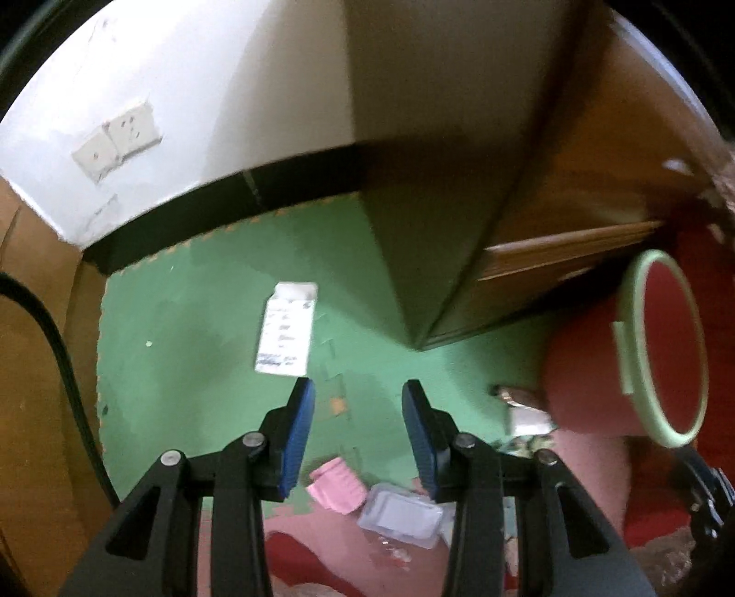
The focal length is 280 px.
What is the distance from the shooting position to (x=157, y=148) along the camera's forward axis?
1.072 feet

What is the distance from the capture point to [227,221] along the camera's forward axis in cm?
54.7

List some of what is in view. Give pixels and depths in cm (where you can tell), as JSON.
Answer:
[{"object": "white wall", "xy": [207, 92], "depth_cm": 28.0}, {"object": "green foam floor mat", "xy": [193, 331], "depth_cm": 46.4}, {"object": "black skirting band", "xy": [221, 193]}]

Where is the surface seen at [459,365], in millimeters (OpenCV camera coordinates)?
(164, 91, 429)

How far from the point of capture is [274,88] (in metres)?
0.317

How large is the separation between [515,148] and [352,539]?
505 millimetres

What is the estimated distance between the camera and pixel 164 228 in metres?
0.488

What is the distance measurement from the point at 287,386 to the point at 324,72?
1.640ft

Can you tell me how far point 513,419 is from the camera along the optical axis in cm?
38.0

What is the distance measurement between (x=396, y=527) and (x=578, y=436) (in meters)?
0.373

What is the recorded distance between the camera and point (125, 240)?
0.464m

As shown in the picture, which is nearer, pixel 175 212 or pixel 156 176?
pixel 156 176

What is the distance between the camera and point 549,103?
0.238 ft

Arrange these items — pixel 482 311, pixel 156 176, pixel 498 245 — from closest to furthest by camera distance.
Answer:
1. pixel 498 245
2. pixel 482 311
3. pixel 156 176

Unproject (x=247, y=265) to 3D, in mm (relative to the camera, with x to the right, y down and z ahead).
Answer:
(-212, -84, 507)

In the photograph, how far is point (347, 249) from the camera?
0.511m

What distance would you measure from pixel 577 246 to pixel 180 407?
2.024 ft

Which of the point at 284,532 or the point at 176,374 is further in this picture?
the point at 176,374
